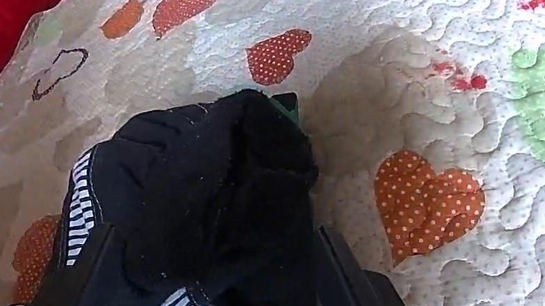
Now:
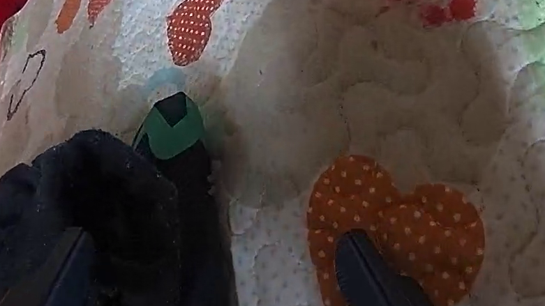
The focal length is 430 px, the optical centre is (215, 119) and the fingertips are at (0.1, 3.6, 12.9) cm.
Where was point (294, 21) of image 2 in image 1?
[367, 72]
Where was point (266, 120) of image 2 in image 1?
[343, 126]
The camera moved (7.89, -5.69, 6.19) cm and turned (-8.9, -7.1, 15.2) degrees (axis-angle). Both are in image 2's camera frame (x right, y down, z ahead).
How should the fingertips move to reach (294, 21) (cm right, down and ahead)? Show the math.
In image 1: (367, 72)
Lens distortion: too large to triangulate
Depth by eye ≈ 18.2 cm
Right of the camera ≈ 3.4 cm
Down from the camera ≈ -4.3 cm
Offset = (right, down, depth) - fingertips = (3.4, -4.3, 18.2) - (0.1, 3.6, 12.9) = (3.3, -7.9, 5.3) cm
Is that point where the fingertips would close? no
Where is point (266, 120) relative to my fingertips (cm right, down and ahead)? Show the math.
In image 1: (343, 126)
Lens distortion: small
Without the rotation = (343, 126) rotated by (8.9, 7.1, -15.2) degrees = (394, 15)
Parallax in x = 394 - 266 = 128 px
Pixels from centre = 394 - 215 = 179 px
Depth = (focal length × move right - pixels from centre × move ahead) / parallax = (430 × 7.89 - 179 × 6.19) / 128 = (3392.7 - 1108.01) / 128 = 2284.69 / 128 = 17.8 cm
Right of the camera = (x - centre x) × depth / focal length = (266 - 215) × 17.8 / 430 = 2.1 cm
Down from the camera = (y - centre y) × depth / focal length = (120 - 119) × 17.8 / 430 = 0.0 cm
Offset = (right, down, depth) - fingertips = (2.1, 0.0, 17.8) - (0.1, 3.6, 12.9) = (2.0, -3.6, 4.9) cm
Is that point where the fingertips would close? no
